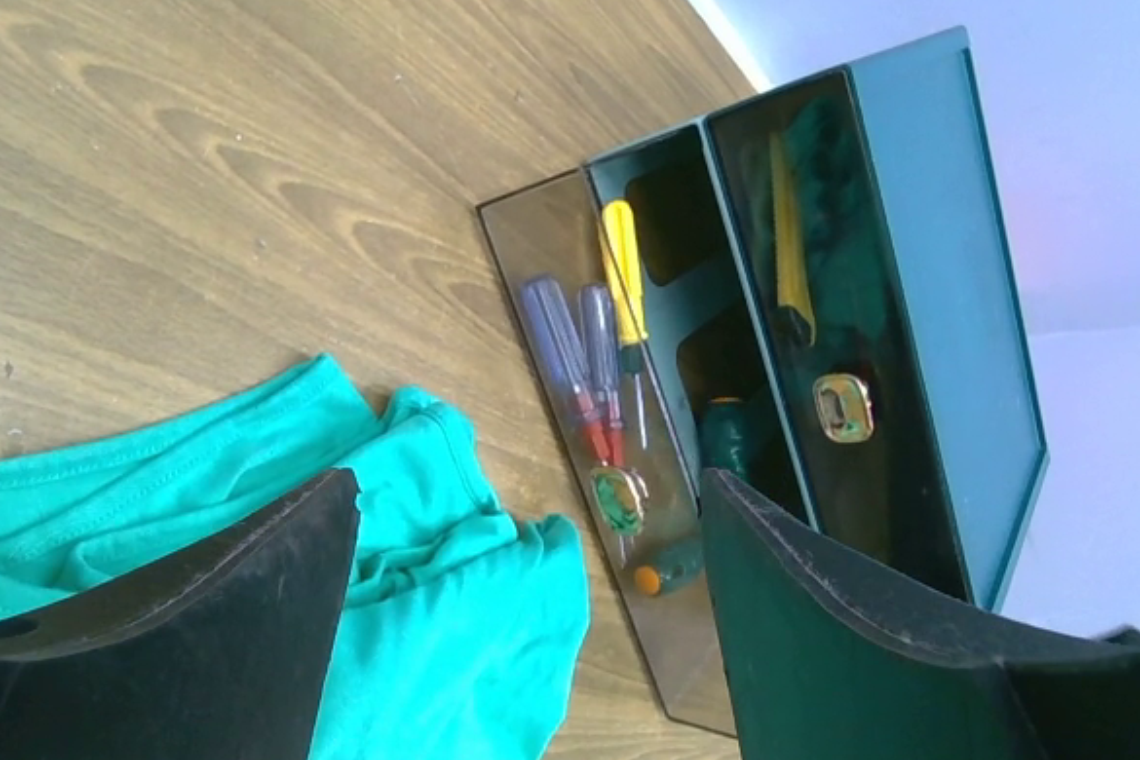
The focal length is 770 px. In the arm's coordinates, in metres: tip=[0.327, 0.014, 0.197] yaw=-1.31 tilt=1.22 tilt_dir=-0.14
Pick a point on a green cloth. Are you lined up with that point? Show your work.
Green cloth: at (462, 628)
Where the gripper would land if it went straight down: (176, 501)
Error right in the image ≈ 0.089 m
Error up in the image ≈ -0.047 m
Image right, in the arm's axes = (cos(yaw), sin(yaw)) = (cos(-1.31), sin(-1.31)) = (0.258, -0.966)
Image up, in the arm's axes = (-sin(yaw), cos(yaw)) = (0.966, 0.258)
Move = error right × image right + error up × image up = 0.089 × (0.258, -0.966) + (-0.047) × (0.966, 0.258) = (-0.022, -0.098) m
New position = tip + move = (0.327, 0.014) + (-0.022, -0.098) = (0.305, -0.084) m
Length of the move = √((-0.022)² + (-0.098)²) = 0.100 m
Lined up (within 0.02 m)? 0.100 ≥ 0.02, so no
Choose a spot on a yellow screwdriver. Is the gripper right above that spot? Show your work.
Yellow screwdriver: at (618, 238)
Where the gripper would land if it went straight down: (176, 501)
Error right in the image ≈ 0.230 m
Error up in the image ≈ 0.154 m
Image right, in the arm's axes = (cos(yaw), sin(yaw)) = (cos(-1.31), sin(-1.31)) = (0.258, -0.966)
Image up, in the arm's axes = (-sin(yaw), cos(yaw)) = (0.966, 0.258)
Move = error right × image right + error up × image up = 0.230 × (0.258, -0.966) + 0.154 × (0.966, 0.258) = (0.208, -0.182) m
New position = tip + move = (0.327, 0.014) + (0.208, -0.182) = (0.535, -0.168) m
Length of the move = √(0.208² + (-0.182)²) = 0.276 m
Lined up (within 0.02 m)? 0.276 ≥ 0.02, so no
